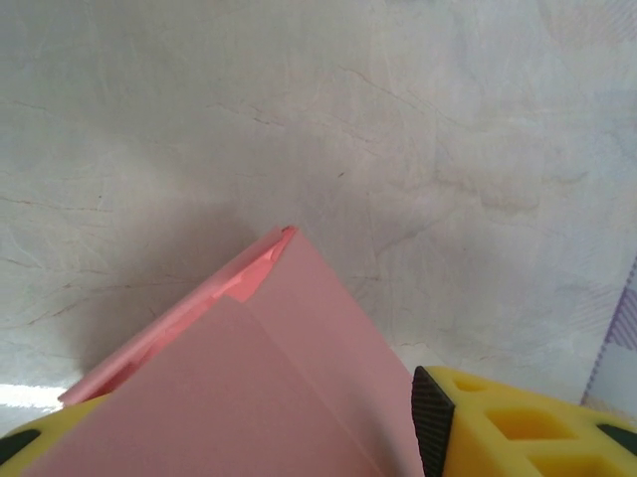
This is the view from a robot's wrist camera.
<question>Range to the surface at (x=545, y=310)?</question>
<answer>41.5 cm, roughly.</answer>
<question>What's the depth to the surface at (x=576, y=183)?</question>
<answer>Roughly 39.3 cm from the viewpoint.</answer>
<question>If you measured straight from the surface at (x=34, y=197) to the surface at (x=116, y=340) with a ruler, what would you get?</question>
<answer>It comes to 6.9 cm.</answer>
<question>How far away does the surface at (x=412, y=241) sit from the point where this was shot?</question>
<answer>I'd say 26.9 cm.</answer>
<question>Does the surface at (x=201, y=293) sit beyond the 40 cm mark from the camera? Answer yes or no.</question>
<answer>No</answer>
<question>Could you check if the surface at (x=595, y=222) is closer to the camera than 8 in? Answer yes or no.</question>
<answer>No</answer>
